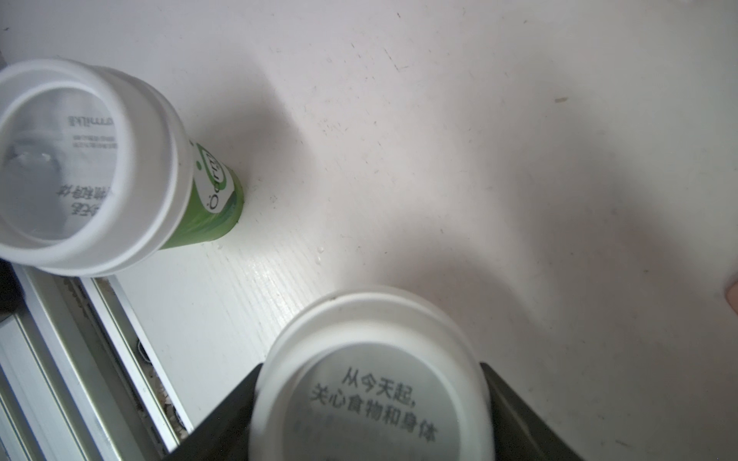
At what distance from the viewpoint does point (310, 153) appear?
155mm

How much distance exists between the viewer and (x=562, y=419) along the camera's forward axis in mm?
146

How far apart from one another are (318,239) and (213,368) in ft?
0.306

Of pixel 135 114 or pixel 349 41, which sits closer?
pixel 135 114

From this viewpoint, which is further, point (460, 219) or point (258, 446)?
point (460, 219)

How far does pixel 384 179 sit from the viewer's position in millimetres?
153

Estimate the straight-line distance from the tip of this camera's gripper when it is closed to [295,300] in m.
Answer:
0.072

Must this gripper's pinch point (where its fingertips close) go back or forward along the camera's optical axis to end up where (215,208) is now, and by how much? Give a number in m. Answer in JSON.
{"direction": "forward", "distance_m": 0.028}

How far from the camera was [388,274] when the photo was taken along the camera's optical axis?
0.151 m

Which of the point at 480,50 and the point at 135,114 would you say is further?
the point at 480,50

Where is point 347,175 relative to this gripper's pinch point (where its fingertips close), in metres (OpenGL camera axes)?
(-0.013, 0.080, -0.059)

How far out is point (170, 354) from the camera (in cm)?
15.3

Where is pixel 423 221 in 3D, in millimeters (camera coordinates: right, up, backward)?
(32, 4, -152)

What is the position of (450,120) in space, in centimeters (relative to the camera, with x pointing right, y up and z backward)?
(4.9, 6.1, -15.5)

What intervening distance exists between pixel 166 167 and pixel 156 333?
0.385 ft

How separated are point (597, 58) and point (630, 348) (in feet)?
0.526

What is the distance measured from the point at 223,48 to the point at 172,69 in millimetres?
34

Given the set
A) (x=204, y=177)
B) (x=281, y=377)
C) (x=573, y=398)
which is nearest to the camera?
(x=281, y=377)

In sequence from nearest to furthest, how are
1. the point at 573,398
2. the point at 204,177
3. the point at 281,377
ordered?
the point at 281,377 < the point at 204,177 < the point at 573,398

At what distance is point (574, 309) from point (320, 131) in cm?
17.7

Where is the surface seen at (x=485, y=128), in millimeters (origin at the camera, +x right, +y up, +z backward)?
(70, 56, -155)

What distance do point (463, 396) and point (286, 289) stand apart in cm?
11.4

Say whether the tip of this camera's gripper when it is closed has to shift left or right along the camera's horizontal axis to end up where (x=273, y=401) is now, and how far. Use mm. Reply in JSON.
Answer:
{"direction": "left", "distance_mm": 25}

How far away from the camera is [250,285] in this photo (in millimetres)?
153

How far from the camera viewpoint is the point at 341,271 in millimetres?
151

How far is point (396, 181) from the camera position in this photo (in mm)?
153

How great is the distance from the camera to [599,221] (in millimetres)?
151
